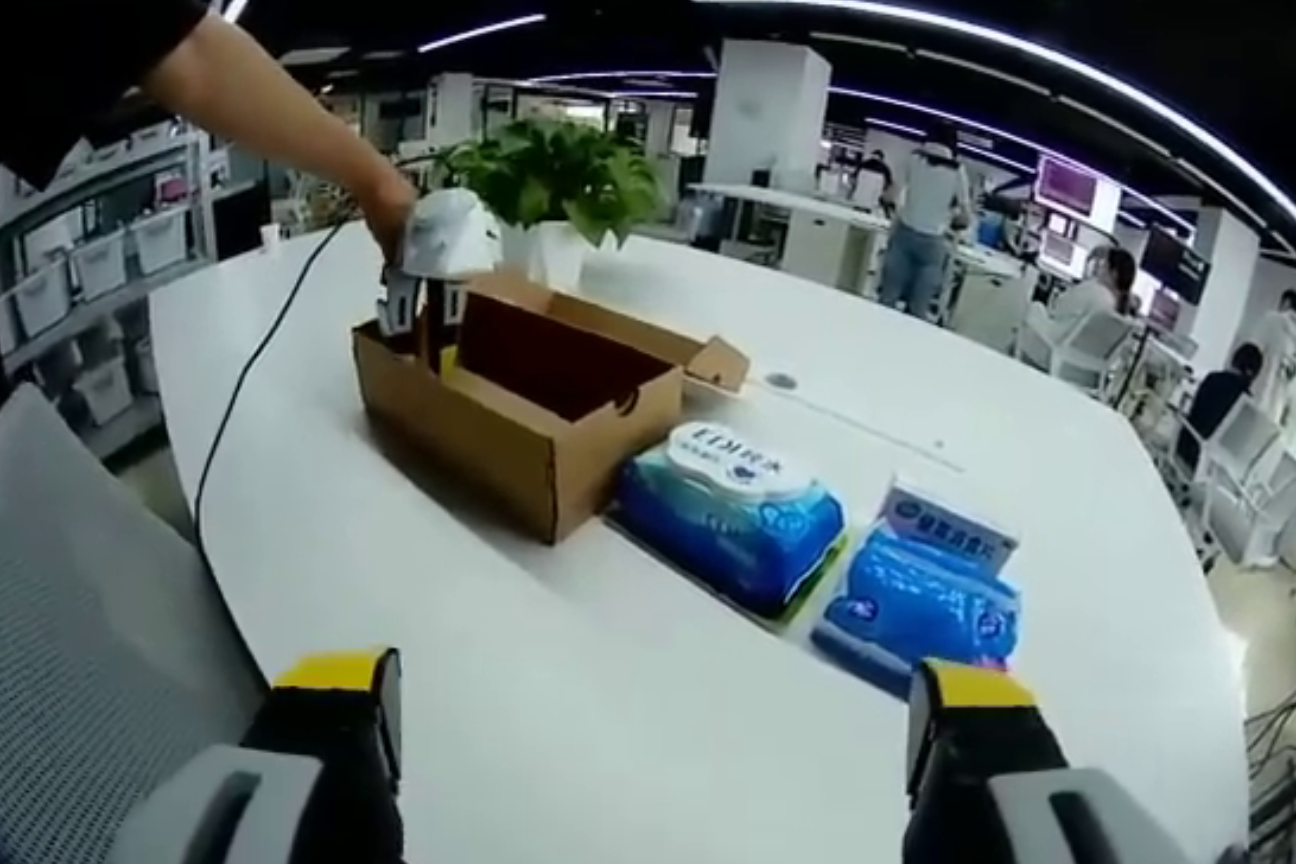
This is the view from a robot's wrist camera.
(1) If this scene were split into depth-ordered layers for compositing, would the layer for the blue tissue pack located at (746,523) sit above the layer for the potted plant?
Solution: Yes.
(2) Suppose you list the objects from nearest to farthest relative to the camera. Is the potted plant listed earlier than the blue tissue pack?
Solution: No.
